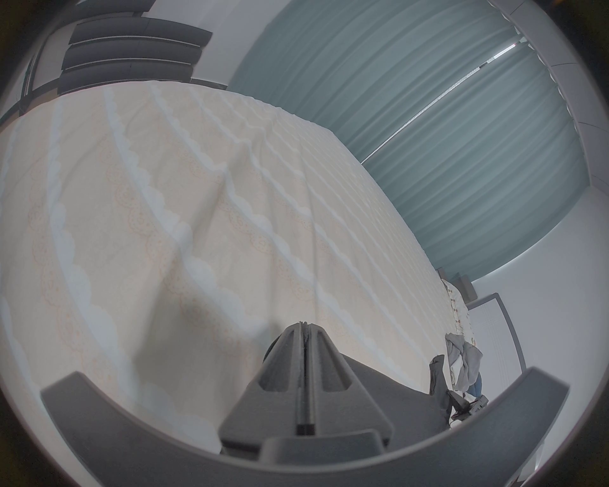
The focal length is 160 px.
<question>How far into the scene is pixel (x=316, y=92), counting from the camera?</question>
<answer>107.9cm</answer>
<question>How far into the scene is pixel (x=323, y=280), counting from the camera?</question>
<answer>18.2cm</answer>
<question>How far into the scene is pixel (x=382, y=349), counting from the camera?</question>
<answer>19.0cm</answer>
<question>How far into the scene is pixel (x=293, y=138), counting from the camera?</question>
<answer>38.0cm</answer>
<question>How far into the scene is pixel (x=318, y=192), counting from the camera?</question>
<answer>29.4cm</answer>
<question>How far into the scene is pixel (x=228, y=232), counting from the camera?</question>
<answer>13.4cm</answer>
